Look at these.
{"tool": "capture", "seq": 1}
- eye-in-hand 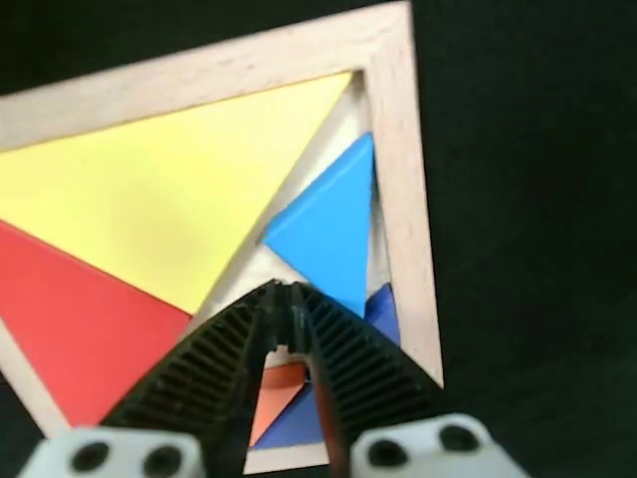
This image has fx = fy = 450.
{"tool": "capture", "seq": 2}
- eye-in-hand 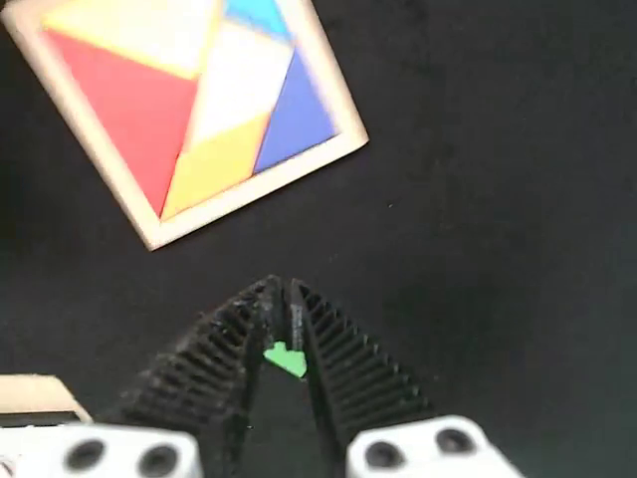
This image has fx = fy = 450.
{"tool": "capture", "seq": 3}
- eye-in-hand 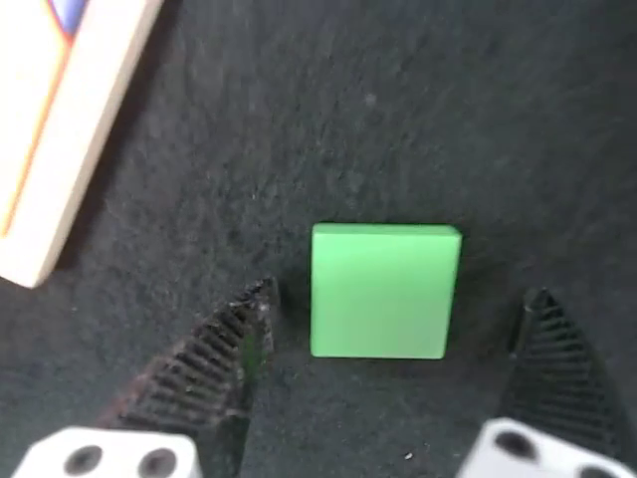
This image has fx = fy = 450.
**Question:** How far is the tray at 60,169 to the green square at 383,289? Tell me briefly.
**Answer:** Close to 0.080 metres.

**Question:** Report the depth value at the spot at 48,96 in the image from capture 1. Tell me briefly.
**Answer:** Its depth is about 0.096 metres.

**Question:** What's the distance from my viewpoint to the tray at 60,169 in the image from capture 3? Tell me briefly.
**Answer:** Roughly 0.103 metres from the viewpoint.

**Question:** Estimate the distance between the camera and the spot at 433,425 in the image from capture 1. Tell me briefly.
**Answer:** Estimated at 0.078 metres.

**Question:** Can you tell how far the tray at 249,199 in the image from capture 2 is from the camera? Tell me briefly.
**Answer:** Approximately 0.226 metres.

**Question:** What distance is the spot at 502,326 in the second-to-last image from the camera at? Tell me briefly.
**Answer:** It's about 0.277 metres away.

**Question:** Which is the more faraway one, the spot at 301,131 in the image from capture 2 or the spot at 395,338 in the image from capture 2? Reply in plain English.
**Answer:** The spot at 395,338 in the image from capture 2, by depth.

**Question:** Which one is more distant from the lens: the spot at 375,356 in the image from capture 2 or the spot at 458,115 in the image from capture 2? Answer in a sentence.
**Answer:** The spot at 458,115 in the image from capture 2, it's more distant.

